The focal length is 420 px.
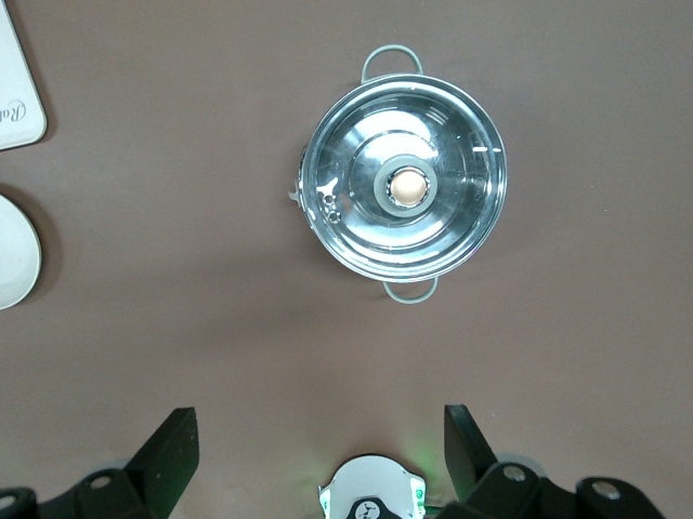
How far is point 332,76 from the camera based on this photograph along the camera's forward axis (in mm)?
587

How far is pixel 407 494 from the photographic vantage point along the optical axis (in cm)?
69.1

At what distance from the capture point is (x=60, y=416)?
735 millimetres

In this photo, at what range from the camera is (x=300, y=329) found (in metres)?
0.683

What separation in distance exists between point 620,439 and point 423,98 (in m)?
0.673

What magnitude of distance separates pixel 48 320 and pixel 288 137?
1.655 ft

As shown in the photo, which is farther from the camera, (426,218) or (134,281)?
(134,281)

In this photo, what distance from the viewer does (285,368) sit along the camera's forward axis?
0.701m

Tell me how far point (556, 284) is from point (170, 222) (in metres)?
0.607

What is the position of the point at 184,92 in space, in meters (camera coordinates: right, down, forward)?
(-0.237, -0.243, 0.598)

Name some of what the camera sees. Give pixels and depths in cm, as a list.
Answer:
- plate (14, 254): 65.7 cm
- tray (16, 96): 60.0 cm

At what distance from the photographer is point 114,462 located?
75.4 cm

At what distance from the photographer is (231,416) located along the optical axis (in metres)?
0.726

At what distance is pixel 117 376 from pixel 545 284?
72.4cm

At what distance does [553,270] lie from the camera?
647 mm

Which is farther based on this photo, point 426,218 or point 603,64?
point 603,64

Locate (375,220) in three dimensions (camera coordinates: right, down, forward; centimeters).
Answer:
(3.1, -4.9, 49.7)

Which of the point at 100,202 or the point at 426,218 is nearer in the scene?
the point at 426,218
